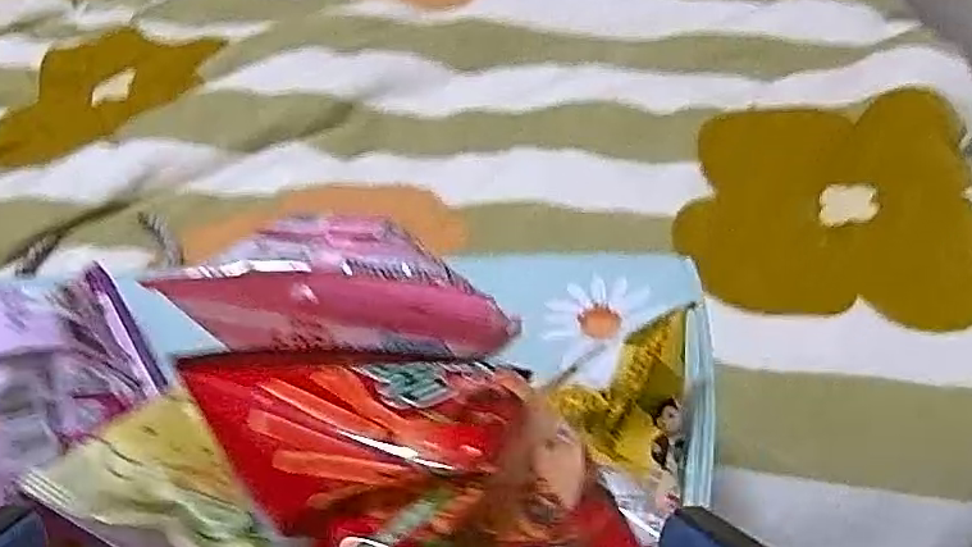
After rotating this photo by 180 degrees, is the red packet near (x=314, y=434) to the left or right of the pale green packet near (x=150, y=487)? left
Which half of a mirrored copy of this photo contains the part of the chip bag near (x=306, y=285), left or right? right
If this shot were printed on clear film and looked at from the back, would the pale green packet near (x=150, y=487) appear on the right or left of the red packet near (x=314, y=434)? right
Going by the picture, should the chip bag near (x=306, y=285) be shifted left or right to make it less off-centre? right
